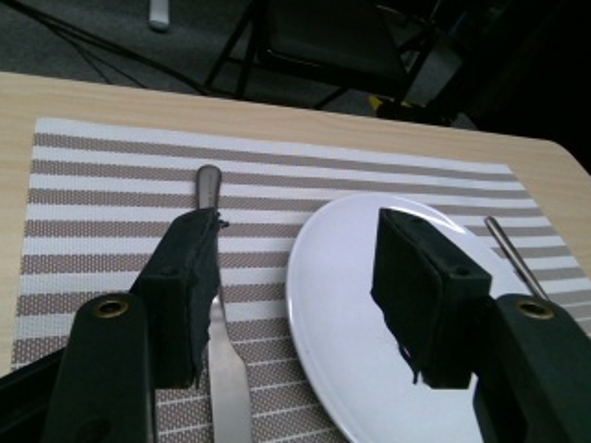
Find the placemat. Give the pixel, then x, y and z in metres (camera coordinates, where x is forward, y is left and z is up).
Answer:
[102,202], at (0.235, 0.117, 0.012)

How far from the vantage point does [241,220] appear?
26.7 centimetres

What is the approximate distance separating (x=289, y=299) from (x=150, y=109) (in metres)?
0.182

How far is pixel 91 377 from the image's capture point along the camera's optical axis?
0.174ft

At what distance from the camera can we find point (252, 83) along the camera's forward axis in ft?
4.670

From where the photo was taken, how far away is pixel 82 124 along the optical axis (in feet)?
0.862

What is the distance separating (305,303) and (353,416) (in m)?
0.064

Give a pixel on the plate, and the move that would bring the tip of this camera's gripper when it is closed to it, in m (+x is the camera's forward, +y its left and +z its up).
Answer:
(344, 305), offset (0.139, -0.029, -0.045)

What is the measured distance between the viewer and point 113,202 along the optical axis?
23.8 centimetres

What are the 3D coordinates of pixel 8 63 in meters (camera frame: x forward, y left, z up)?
(1.086, 0.827, 0.456)

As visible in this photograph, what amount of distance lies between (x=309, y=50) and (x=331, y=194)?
2.195 feet

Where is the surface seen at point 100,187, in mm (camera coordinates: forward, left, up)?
(240, 121, 21)

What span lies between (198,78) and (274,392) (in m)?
1.334

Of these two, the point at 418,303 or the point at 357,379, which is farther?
the point at 357,379

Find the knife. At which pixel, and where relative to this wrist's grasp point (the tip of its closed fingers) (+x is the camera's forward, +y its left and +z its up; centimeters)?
(229, 368), offset (9.2, 3.5, -6.9)

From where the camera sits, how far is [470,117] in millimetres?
1555

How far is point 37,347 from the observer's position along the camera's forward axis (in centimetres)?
17.7

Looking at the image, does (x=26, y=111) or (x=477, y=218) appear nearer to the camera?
(x=26, y=111)

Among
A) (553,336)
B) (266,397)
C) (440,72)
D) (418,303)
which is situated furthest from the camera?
(440,72)

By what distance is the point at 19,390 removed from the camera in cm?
6.0
